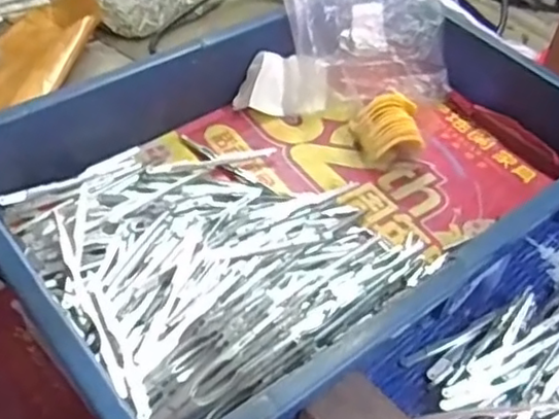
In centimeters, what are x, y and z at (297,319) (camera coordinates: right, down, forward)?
(1.1, 6.6, 40.3)

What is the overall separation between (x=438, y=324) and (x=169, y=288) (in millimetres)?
187

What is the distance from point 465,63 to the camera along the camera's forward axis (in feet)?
2.026

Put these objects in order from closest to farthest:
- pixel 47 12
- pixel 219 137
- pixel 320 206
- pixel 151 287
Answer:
pixel 151 287 < pixel 320 206 < pixel 219 137 < pixel 47 12

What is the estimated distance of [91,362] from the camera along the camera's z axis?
34.5 cm

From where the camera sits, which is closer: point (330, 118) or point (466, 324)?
point (466, 324)

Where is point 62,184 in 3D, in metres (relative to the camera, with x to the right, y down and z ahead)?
(-0.165, -0.019, 0.509)

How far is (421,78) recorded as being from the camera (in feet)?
2.015

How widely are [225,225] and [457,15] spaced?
303 millimetres

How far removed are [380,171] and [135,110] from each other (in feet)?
0.675

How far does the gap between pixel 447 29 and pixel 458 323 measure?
0.290 metres

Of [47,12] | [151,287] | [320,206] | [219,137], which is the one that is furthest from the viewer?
[47,12]

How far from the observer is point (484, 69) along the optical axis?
610 millimetres

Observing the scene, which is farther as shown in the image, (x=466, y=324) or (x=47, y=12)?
(x=47, y=12)

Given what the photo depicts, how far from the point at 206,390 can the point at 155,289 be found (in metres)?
0.081

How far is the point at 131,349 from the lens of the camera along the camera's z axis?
1.280 ft

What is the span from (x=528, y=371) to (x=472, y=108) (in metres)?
0.266

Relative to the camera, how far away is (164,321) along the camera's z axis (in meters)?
0.406

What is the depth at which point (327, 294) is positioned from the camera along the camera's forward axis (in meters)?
0.444

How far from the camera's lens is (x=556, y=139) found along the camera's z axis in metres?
0.576

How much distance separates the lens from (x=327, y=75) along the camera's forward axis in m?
0.621

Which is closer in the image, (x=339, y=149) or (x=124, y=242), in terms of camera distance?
(x=124, y=242)

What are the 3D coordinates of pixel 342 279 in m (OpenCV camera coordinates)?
(0.044, 0.049, 0.462)
